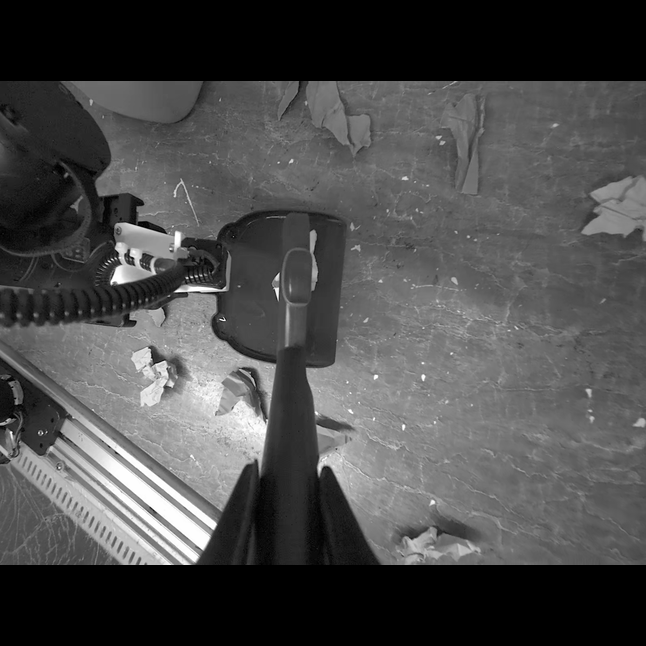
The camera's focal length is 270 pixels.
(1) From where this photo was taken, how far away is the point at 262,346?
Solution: 32.5 centimetres.
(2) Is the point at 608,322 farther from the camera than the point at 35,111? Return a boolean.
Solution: True
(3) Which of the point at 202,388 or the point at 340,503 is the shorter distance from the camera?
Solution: The point at 340,503.
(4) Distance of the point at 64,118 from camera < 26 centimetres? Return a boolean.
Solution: True
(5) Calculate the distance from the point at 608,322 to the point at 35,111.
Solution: 45.8 centimetres.
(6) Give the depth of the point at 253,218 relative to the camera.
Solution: 32.0 centimetres.
